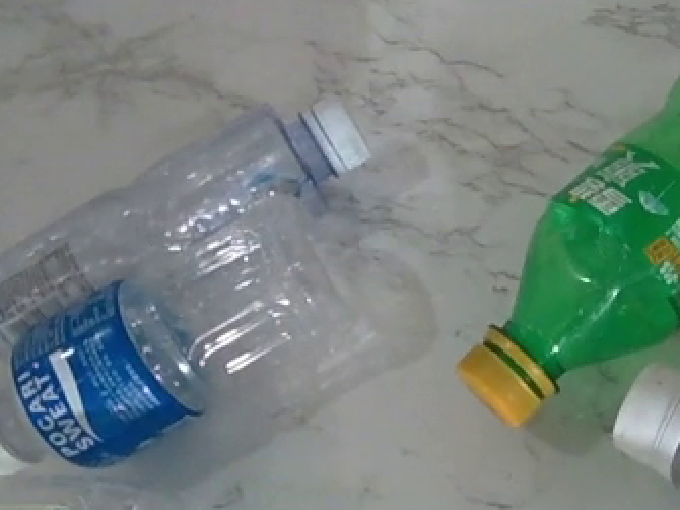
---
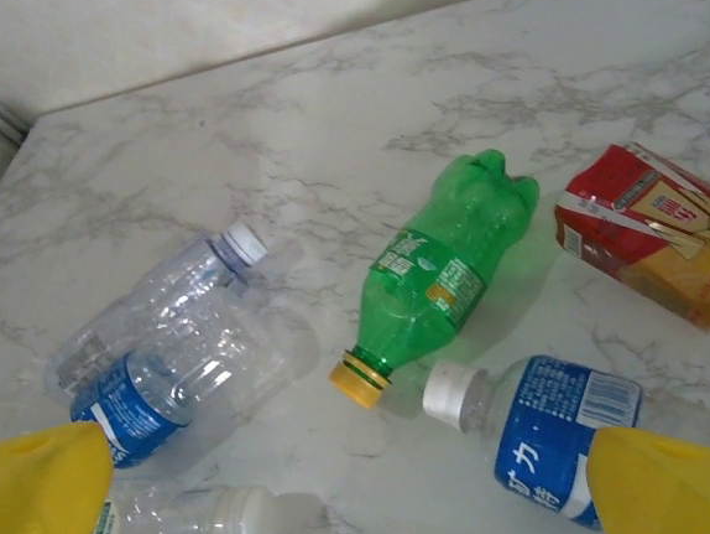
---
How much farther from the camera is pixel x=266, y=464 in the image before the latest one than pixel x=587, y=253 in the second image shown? 5.1 cm
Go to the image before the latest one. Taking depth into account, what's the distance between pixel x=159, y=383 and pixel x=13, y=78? About 32.3 cm
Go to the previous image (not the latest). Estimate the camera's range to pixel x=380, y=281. About 34.3 cm
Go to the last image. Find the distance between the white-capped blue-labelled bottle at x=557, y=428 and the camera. About 19.3 cm
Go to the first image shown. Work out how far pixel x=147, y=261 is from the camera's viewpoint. About 34.2 cm
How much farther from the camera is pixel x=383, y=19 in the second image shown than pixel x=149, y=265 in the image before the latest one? 15.0 cm
